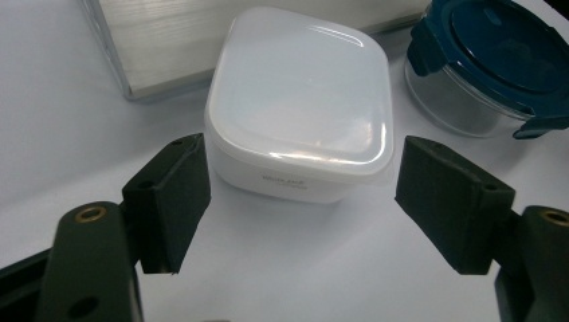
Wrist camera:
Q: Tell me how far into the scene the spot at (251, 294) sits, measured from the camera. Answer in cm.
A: Looks like 17.6 centimetres.
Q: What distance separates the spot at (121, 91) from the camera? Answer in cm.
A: About 21.8 centimetres from the camera.
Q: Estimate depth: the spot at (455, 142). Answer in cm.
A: Roughly 27.7 centimetres.
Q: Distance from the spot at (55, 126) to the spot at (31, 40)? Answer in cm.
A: roughly 8.4 centimetres
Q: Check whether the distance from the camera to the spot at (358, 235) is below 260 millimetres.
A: Yes
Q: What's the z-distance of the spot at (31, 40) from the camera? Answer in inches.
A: The spot at (31, 40) sits about 8.8 inches away.
